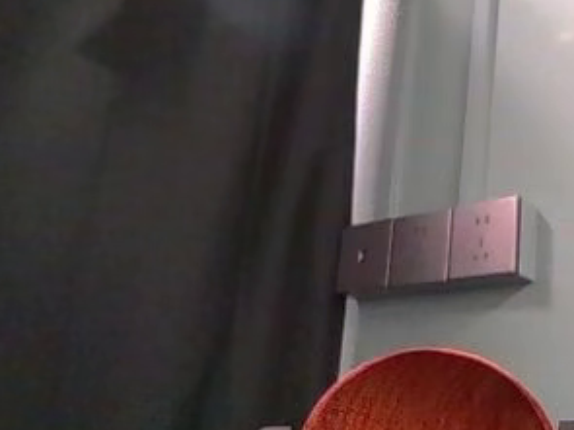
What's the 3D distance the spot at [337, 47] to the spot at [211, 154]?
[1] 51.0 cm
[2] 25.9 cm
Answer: 2
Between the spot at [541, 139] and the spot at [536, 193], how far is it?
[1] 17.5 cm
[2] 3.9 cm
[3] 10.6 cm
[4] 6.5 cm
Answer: 4
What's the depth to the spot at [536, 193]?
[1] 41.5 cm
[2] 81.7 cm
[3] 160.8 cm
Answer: 2
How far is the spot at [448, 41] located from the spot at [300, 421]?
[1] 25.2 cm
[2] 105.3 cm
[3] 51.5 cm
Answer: 3
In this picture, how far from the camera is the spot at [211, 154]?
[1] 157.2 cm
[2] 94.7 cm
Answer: 2
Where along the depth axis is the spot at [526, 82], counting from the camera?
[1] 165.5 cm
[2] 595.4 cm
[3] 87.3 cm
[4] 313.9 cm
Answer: 3
